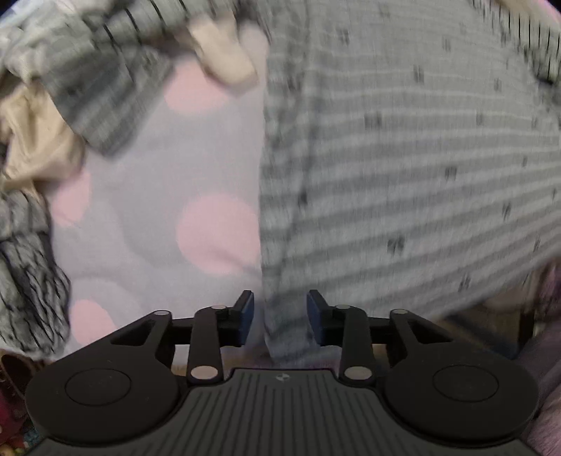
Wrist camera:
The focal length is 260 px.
Operator: Quick one: point (161, 387) or the lavender sheet located at (157, 210), which is farther out from the camera?
Robot: lavender sheet located at (157, 210)
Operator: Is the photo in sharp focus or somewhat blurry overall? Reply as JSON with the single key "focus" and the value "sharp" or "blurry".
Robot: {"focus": "blurry"}
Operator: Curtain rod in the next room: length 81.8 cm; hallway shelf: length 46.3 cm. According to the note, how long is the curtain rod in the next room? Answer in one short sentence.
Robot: The curtain rod is 81.8 cm long.
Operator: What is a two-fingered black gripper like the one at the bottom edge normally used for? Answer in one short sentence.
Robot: It is normally used for grasping and moving objects.
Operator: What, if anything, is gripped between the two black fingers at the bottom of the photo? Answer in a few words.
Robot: Nothing is gripped
Operator: Depth difference? the spot located at (403, 158) vs. point (264, 431). In mm, please. Leave out the unit.
Robot: 163
